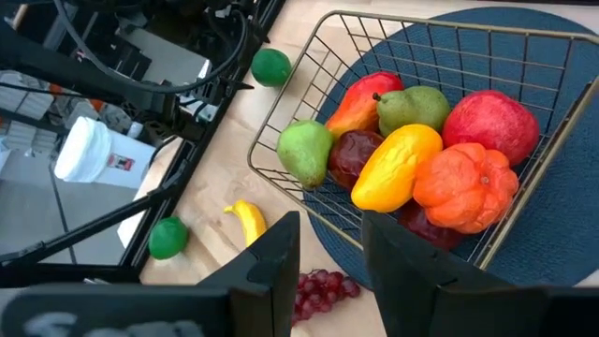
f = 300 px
Determine whether the green pear seen at x=306, y=149 is narrower than 10 centimetres. Yes
Which sits in front relative to the camera, the yellow mango seen at x=393, y=168 or the orange-red pepper seen at x=465, y=187? The orange-red pepper
